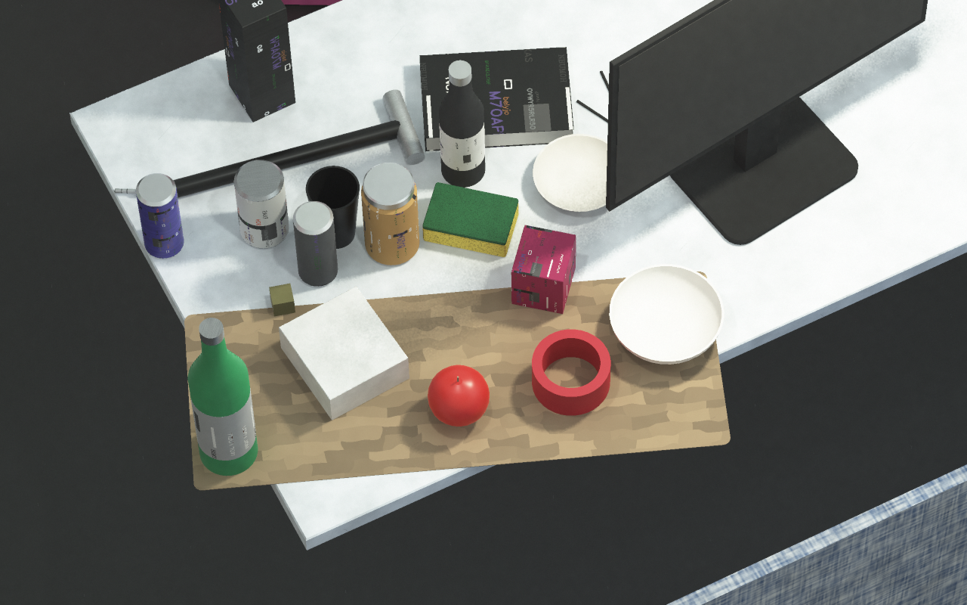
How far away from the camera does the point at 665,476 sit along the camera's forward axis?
558.0cm

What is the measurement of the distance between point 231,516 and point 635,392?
893 millimetres

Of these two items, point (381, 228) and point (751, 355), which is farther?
point (751, 355)

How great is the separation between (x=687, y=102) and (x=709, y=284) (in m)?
0.273

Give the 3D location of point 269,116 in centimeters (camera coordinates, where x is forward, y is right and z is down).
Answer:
(514.2, -29.4, -25.4)

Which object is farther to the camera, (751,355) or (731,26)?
(751,355)

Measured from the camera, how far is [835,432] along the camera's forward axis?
561.7cm

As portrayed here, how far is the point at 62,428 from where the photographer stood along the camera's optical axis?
563.9 centimetres

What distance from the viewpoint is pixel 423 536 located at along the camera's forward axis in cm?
553.2

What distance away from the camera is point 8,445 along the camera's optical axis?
221.44 inches

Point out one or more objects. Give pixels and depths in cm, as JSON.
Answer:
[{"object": "bottle", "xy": [222, 404], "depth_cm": 469.0}, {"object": "cup", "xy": [338, 197], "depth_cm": 501.3}]

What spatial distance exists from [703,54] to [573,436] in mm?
528

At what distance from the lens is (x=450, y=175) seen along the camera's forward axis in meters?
5.059

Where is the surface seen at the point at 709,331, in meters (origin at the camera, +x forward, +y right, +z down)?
(4.930, 0.296, 0.038)

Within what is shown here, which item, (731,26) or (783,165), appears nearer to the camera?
(731,26)

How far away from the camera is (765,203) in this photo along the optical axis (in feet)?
16.546

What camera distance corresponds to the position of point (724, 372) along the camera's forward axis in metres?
5.675

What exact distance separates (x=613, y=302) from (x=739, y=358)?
792 millimetres
